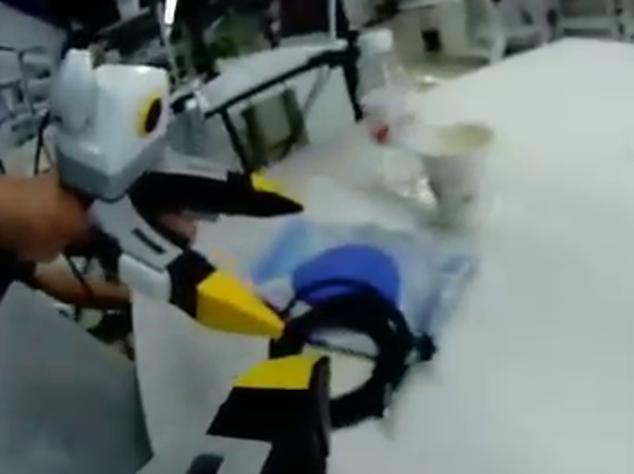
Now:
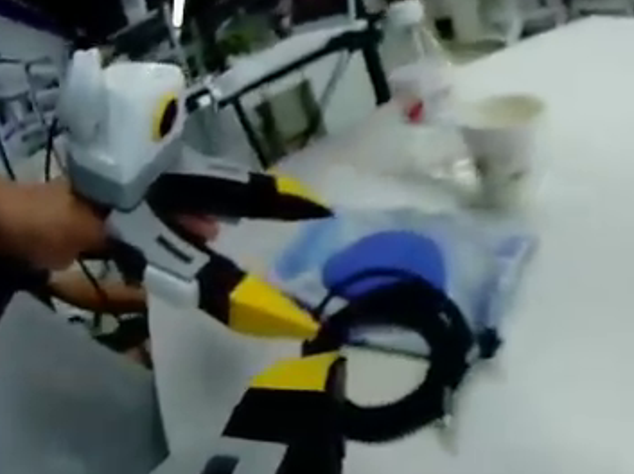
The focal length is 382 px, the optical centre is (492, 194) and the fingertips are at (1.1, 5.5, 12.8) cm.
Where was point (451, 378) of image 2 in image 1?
[392, 378]
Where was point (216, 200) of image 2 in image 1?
[194, 196]
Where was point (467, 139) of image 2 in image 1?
[424, 164]
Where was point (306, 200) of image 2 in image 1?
[281, 196]
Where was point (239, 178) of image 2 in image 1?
[217, 176]
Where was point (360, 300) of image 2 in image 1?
[321, 306]
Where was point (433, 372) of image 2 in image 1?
[377, 372]
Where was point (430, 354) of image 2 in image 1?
[376, 356]
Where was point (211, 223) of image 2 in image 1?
[189, 221]
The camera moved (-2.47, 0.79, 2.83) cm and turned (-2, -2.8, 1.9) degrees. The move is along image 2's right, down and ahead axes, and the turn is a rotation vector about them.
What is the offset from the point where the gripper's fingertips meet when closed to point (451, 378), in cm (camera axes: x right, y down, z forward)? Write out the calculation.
Same point in image 1: (392, 378)
Lens distortion: too large to triangulate
Depth ≈ 18.5 cm
Right of the camera ≈ -2.1 cm
Down from the camera ≈ 9.8 cm
Offset = (right, down, depth) - fingertips = (-2.1, 9.8, 18.5) - (1.1, 5.5, 12.8) = (-3.2, 4.3, 5.7) cm
Between the fingers? no
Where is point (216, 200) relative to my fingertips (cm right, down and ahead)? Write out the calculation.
Same point in image 1: (194, 196)
Lens distortion: too large to triangulate
Depth ≈ 19.4 cm
Right of the camera ≈ -17.4 cm
Down from the camera ≈ 0.3 cm
Offset = (right, down, depth) - fingertips = (-17.4, 0.3, 19.4) - (1.1, 5.5, 12.8) = (-18.5, -5.2, 6.6) cm
Between the fingers? no
